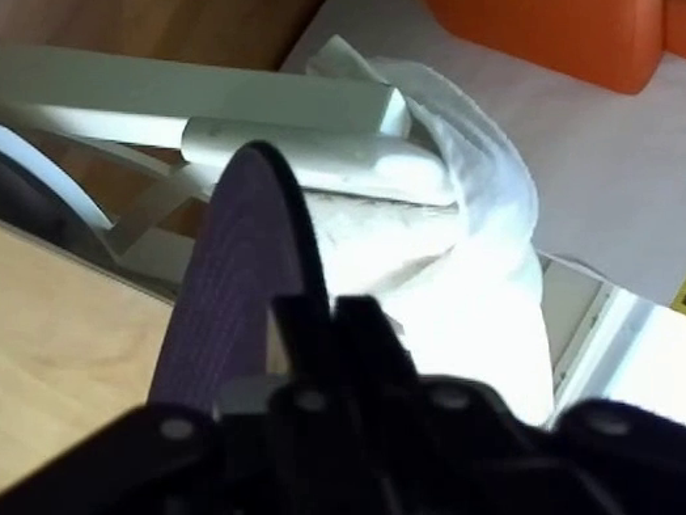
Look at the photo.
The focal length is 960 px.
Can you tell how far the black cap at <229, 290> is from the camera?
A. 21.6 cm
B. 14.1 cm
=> A
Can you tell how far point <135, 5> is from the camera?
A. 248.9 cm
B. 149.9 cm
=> B
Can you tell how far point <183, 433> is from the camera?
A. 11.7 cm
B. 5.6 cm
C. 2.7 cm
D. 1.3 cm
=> A
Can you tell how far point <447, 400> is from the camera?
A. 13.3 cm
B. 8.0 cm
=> A
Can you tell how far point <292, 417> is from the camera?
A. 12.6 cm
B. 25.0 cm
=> A
